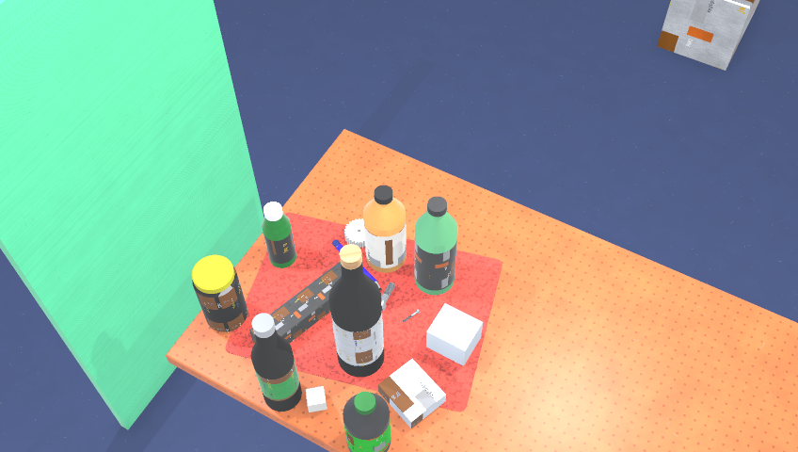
<question>the depth at the bottle located at (436, 248)? Give it in meters. Round it.</question>
<answer>around 1.4m</answer>
<question>Is the camera closer to the box located at (454, 334) than to the surface at (628, 32)? Answer yes or no.</question>
<answer>yes</answer>
<question>distance the box located at (454, 334) and the surface at (628, 32)
Give it in meters. Round it.</question>
<answer>around 1.7m</answer>
<question>What's the camera's distance to the surface at (654, 298)? Give it in meters. Round it.</question>
<answer>around 1.5m</answer>
<question>Which sits closer to the camera, the surface at (242, 118) or the surface at (447, 216), in this frame?</question>
<answer>the surface at (447, 216)</answer>
